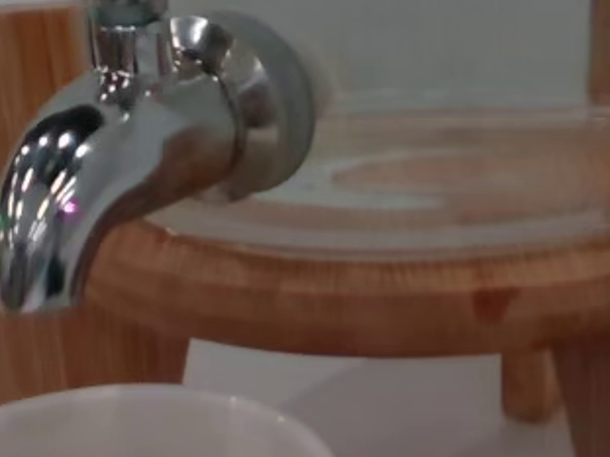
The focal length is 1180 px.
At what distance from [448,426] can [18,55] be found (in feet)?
0.57

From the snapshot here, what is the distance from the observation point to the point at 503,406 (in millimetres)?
364

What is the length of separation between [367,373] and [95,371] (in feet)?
0.45

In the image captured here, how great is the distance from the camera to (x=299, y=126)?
203 millimetres

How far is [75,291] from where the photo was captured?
175mm

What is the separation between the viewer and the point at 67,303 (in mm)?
175

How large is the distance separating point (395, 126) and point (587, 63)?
35mm

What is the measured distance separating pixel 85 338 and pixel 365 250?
9.0 centimetres

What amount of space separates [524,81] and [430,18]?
2.1cm

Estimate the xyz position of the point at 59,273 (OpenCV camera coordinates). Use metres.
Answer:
(-0.036, 0.007, 0.173)

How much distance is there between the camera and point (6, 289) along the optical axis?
0.568 feet

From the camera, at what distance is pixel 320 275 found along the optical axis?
0.667 ft

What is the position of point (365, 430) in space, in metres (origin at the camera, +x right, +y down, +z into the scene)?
(0.018, 0.060, 0.359)

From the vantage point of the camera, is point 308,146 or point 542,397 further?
point 542,397

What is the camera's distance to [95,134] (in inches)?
7.02

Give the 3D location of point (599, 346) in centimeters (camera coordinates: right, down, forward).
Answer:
(5.3, 2.1, 21.5)

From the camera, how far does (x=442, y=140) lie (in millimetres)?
209

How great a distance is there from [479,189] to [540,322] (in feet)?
0.09

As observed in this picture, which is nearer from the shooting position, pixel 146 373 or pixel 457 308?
pixel 457 308

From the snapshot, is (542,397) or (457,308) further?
(542,397)

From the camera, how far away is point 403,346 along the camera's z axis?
7.72 inches
